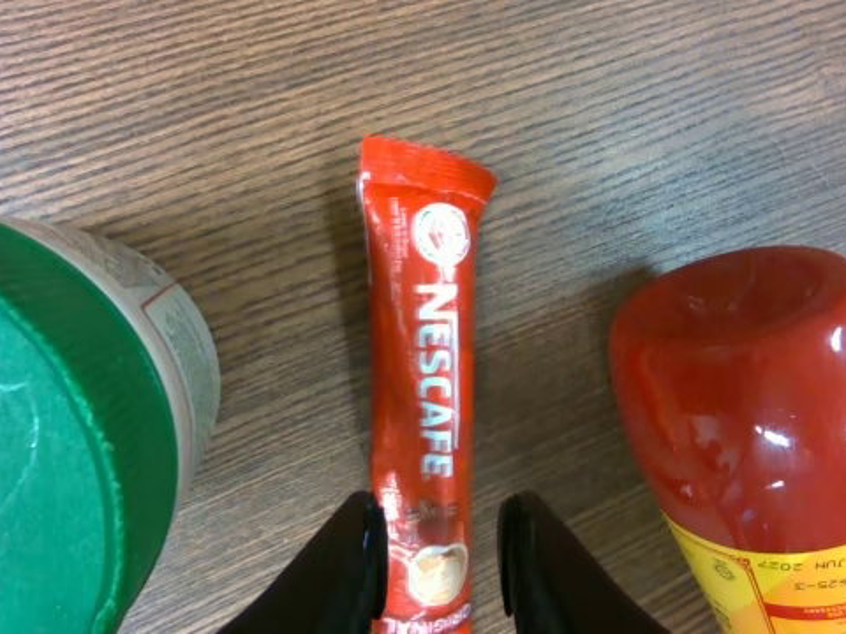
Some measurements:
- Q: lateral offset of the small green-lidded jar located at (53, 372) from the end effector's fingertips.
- 3.8 cm to the left
